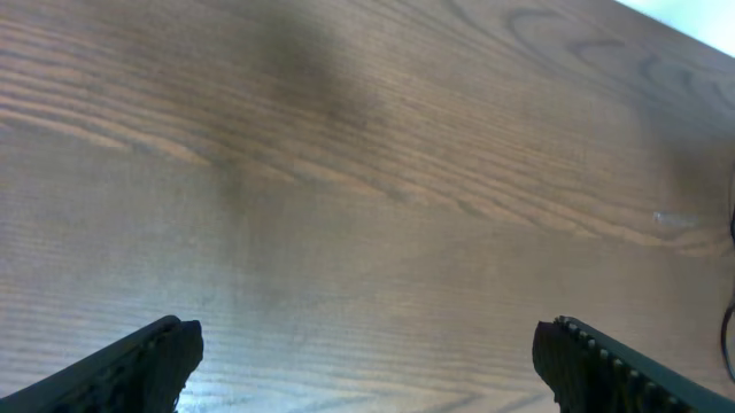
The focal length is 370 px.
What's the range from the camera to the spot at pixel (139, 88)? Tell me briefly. The spot at pixel (139, 88) sits 29.9 centimeters from the camera.
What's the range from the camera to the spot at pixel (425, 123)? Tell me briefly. The spot at pixel (425, 123) sits 39.0 centimeters from the camera.
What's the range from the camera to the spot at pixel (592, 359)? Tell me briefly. The spot at pixel (592, 359) sits 7.9 centimeters from the camera.
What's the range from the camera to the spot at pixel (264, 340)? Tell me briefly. The spot at pixel (264, 340) sits 30.7 centimeters from the camera.
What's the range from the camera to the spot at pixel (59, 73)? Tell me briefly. The spot at pixel (59, 73) sits 28.1 centimeters from the camera.
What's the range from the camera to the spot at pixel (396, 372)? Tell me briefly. The spot at pixel (396, 372) sits 34.3 centimeters from the camera.
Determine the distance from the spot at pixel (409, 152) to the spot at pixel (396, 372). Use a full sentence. The estimated distance from the spot at pixel (396, 372) to the spot at pixel (409, 152) is 21.2 centimeters.
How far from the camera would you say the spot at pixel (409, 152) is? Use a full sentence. The spot at pixel (409, 152) appears at a camera distance of 37.9 centimeters.
